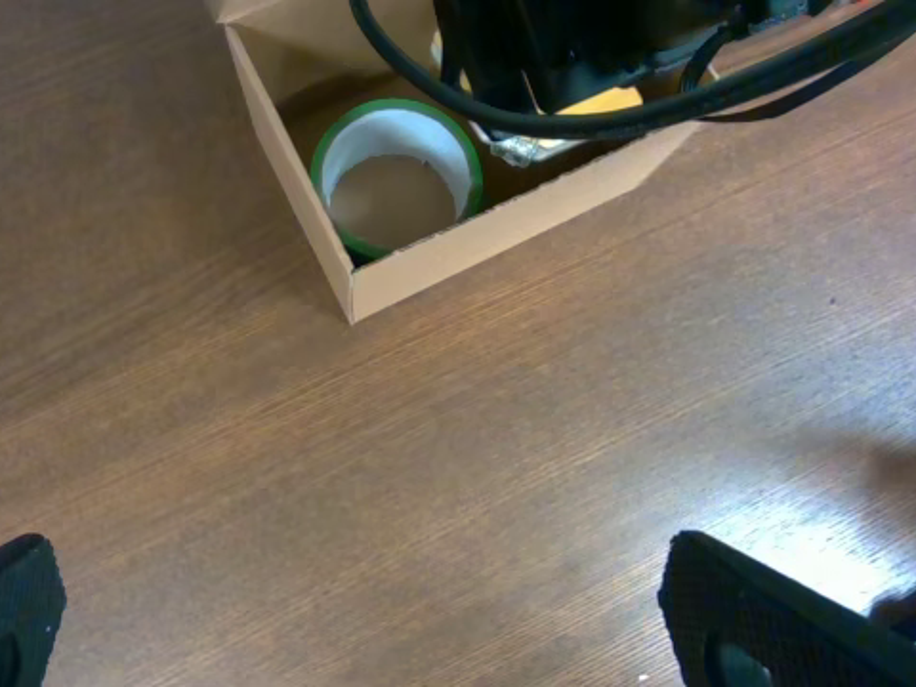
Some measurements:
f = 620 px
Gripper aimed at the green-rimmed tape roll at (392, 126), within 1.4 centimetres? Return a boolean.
False

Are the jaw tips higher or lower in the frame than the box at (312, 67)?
Lower

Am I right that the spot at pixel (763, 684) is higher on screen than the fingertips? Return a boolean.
False

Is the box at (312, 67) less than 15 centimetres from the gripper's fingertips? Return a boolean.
False

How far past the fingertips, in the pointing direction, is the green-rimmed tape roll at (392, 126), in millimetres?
294

